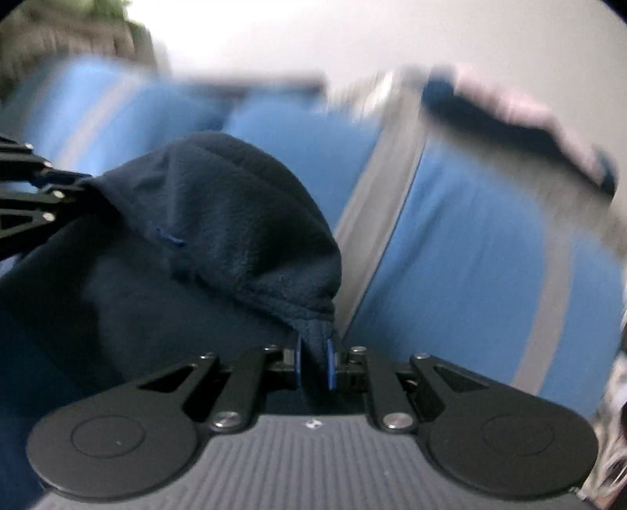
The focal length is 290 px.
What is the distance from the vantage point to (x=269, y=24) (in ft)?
1.763

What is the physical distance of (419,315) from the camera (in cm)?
24.4

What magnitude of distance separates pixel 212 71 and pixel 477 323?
0.778 m

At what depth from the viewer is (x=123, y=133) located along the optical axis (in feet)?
0.957

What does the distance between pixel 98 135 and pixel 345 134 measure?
33.0 cm

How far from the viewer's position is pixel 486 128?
32.3 centimetres

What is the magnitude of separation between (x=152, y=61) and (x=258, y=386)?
998 mm

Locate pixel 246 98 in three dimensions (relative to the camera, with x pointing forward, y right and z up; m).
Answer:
(0.392, -0.101, 0.255)

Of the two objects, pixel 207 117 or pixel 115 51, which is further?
pixel 115 51

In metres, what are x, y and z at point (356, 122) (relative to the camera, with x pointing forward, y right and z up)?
(0.310, 0.052, 0.165)

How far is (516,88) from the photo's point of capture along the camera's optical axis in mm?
439

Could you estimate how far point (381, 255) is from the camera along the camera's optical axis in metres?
0.254

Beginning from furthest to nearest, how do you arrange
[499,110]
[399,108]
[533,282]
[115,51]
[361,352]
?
1. [115,51]
2. [399,108]
3. [499,110]
4. [533,282]
5. [361,352]

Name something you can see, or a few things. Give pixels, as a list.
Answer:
- dark navy fleece garment [220, 220]

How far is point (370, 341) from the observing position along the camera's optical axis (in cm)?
24.3

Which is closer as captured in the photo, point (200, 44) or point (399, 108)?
point (399, 108)

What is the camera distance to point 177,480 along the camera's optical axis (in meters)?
0.035

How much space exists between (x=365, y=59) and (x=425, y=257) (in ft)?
1.674
